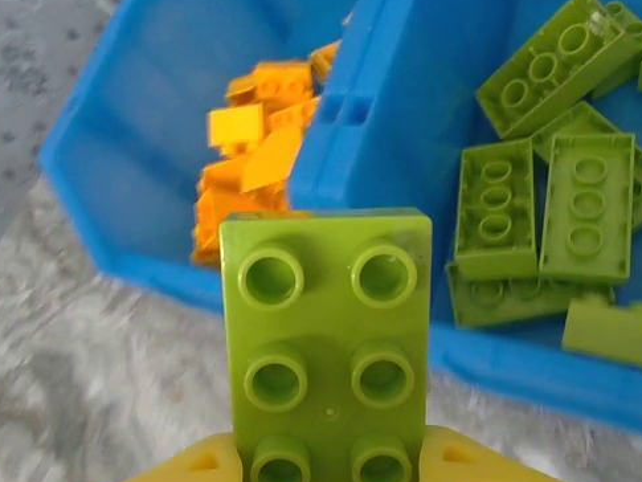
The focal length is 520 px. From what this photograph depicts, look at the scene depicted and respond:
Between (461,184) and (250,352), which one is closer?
(250,352)

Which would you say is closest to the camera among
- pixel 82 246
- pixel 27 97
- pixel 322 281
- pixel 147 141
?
pixel 322 281

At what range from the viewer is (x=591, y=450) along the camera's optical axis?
199 mm

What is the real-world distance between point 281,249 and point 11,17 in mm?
501

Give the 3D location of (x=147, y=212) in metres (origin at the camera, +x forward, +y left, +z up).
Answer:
(0.289, 0.096, 0.016)

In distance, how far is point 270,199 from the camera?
0.246 metres

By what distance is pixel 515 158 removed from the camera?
0.236m

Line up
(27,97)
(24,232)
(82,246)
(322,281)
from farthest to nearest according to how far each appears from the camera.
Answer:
(27,97) > (24,232) > (82,246) > (322,281)

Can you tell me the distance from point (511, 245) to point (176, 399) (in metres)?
0.199

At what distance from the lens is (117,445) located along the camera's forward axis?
0.964ft

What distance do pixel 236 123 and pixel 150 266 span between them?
0.089 meters

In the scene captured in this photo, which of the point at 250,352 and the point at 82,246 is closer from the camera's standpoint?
the point at 250,352

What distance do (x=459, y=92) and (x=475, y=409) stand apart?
5.70 inches

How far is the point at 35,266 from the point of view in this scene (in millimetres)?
393

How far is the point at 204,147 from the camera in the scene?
1.041 feet

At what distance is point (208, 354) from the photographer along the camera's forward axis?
29.3cm

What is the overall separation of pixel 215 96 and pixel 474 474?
290mm

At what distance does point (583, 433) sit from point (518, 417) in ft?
0.082

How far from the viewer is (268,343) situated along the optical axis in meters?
0.079

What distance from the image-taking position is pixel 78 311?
1.159 feet

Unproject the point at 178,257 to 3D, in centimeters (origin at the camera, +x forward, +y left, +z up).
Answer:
(30.7, 8.5, -1.0)

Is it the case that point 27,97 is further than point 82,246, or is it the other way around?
point 27,97

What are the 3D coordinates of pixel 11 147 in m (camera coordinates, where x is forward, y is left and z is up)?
(0.476, 0.284, 0.085)
